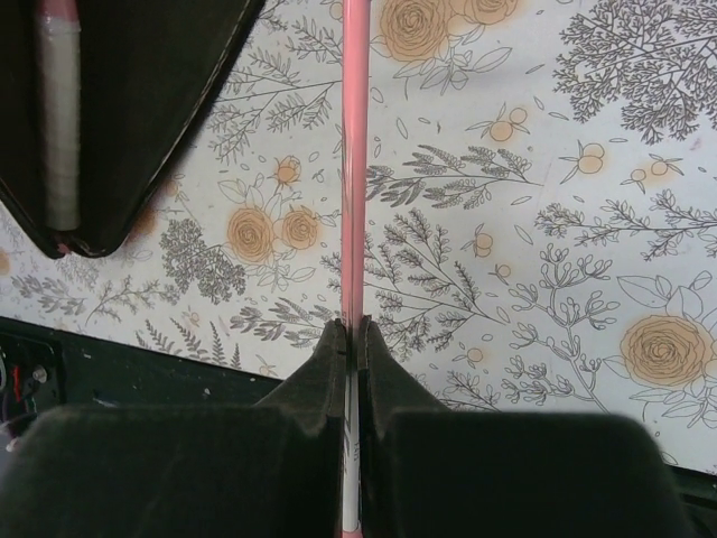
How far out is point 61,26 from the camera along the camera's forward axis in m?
0.282

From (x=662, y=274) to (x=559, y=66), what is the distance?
11.6cm

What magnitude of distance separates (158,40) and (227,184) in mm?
108

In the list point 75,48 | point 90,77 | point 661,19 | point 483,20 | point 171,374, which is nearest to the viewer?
point 661,19

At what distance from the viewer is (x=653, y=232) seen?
0.216 meters

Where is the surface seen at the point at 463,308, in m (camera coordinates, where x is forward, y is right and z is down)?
(0.263, 0.062, 0.021)

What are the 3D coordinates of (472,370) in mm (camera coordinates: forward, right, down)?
(270, 69, 59)

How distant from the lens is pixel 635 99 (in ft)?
0.681

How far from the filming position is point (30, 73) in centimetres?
29.0

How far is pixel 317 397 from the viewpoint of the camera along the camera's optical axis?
8.3cm

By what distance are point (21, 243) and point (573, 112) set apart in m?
0.485

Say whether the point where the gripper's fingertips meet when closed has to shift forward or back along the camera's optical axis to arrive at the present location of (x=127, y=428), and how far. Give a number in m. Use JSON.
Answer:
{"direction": "back", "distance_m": 0.116}

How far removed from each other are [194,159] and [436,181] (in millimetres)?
179

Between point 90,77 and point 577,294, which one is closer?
point 577,294

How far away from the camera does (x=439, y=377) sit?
0.916 ft

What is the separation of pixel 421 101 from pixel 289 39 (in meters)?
0.095

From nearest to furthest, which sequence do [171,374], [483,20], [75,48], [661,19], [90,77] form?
[661,19] < [483,20] < [75,48] < [90,77] < [171,374]

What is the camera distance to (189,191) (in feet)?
1.072

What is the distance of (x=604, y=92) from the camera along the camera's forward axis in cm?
21.2

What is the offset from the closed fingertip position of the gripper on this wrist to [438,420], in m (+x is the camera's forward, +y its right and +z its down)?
(-0.116, 0.007, -0.008)

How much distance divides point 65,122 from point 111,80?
0.045 meters

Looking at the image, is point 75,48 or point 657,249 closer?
point 657,249

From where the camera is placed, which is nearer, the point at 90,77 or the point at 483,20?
the point at 483,20

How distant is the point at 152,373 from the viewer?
0.390 metres

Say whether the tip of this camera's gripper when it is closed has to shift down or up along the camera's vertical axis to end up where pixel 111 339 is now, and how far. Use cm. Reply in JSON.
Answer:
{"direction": "down", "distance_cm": 4.1}

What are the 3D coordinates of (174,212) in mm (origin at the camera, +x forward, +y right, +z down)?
(338, -142, -47)

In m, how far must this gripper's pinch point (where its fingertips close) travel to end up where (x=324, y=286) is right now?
0.151
